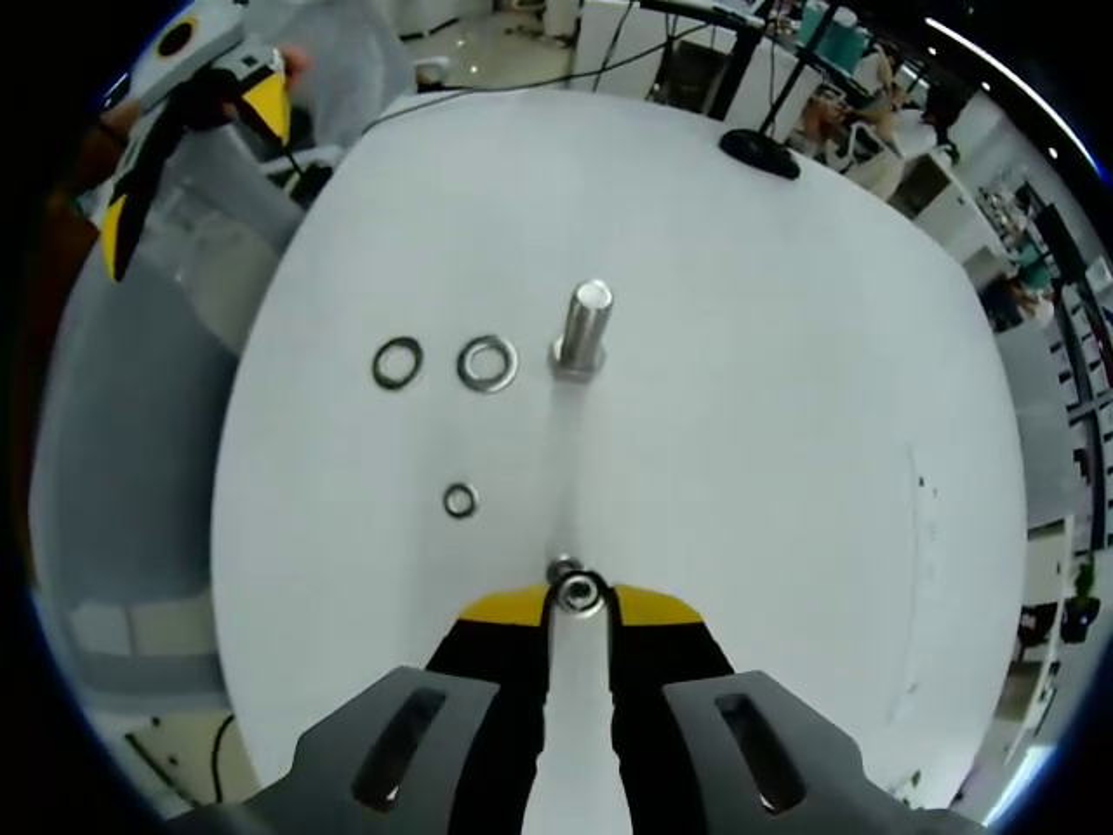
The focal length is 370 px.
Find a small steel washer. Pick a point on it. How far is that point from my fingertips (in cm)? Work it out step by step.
Where the fingertips would meet: pixel (579, 593), depth ≈ 12.5 cm
Small steel washer: pixel (484, 343), depth ≈ 21.2 cm
Ahead = object depth - fingertip depth = 21.2 - 12.5 = 8.7 cm
Right of the fingertips ≈ -5.4 cm
Down from the fingertips ≈ -11.0 cm
Total distance = √(ahead² + right² + down²) = √(8.7² + (-5.4)² + (-11.0)²) = 15.0 cm
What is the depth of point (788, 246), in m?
0.274
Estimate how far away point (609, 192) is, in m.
0.263
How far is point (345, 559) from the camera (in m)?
0.170
